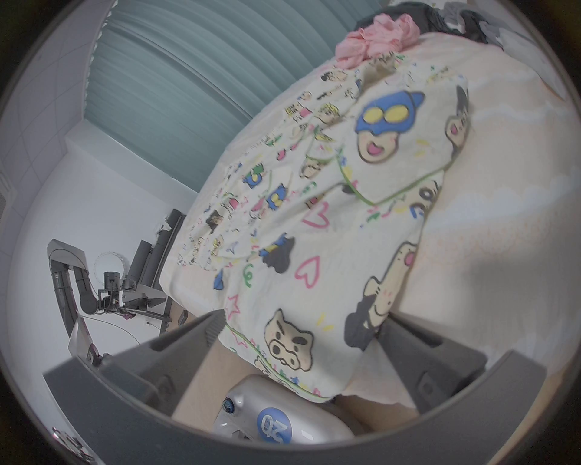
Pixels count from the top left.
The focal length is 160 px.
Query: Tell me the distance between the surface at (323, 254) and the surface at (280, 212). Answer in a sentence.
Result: Measured in 3D, the distance from the surface at (323, 254) to the surface at (280, 212) is 80 mm.
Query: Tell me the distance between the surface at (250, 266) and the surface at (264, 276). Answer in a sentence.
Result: Measured in 3D, the distance from the surface at (250, 266) to the surface at (264, 276) is 30 mm.
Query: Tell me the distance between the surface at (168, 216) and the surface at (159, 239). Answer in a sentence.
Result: Measured in 3D, the distance from the surface at (168, 216) to the surface at (159, 239) is 394 mm.
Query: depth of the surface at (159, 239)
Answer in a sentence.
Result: The picture puts the surface at (159, 239) at a depth of 1776 mm.
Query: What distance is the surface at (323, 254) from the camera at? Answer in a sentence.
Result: The distance between the lens and the surface at (323, 254) is 96 mm.
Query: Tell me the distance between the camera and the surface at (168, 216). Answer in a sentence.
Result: The surface at (168, 216) sits 1992 mm from the camera.
